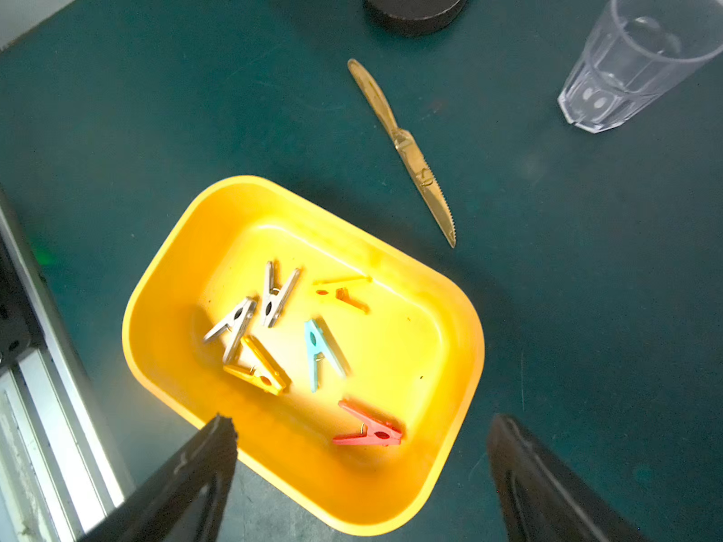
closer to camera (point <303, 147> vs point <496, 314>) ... point <496, 314>
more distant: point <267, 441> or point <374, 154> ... point <374, 154>
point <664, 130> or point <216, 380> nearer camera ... point <216, 380>
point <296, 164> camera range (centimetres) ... 32.3
